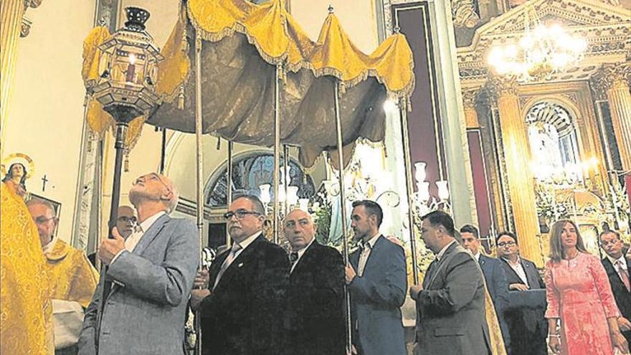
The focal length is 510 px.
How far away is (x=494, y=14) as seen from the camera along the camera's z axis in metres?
14.7

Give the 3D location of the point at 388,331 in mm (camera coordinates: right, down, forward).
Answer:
(385, 816, 2699)

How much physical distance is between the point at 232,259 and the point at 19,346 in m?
1.04

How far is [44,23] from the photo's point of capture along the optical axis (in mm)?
5859

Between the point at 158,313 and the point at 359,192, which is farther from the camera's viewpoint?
the point at 359,192

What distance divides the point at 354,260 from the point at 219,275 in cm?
96

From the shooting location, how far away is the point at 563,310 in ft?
11.4

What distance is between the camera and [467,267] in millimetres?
2637

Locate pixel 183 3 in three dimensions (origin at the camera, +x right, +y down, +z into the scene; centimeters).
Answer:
(-69, -91, 268)

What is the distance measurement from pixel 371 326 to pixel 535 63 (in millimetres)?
10347

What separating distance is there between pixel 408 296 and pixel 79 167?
14.7 feet

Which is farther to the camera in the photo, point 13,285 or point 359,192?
point 359,192

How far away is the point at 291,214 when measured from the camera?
110 inches

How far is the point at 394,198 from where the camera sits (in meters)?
5.71

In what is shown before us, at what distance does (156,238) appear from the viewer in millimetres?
1922

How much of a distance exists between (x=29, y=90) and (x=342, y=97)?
365 centimetres

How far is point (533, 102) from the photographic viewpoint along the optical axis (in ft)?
49.2

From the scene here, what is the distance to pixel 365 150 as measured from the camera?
6023 millimetres

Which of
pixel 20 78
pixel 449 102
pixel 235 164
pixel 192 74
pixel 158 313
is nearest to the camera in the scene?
pixel 158 313

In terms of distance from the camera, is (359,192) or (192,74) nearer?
(192,74)

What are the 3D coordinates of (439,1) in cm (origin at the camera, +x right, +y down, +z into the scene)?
(173, -245, 709)

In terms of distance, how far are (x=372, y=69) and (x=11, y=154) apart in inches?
146

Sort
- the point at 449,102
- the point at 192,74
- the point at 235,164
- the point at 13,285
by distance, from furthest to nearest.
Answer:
1. the point at 235,164
2. the point at 449,102
3. the point at 192,74
4. the point at 13,285
